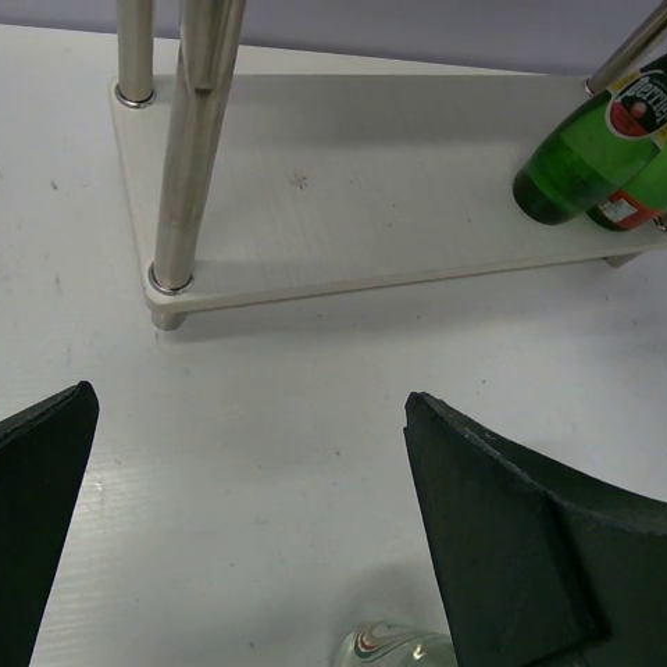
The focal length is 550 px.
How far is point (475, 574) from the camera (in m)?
0.099
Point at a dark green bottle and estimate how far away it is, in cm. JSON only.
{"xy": [613, 135], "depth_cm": 37.5}
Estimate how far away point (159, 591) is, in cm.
35.1
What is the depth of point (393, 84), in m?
0.482
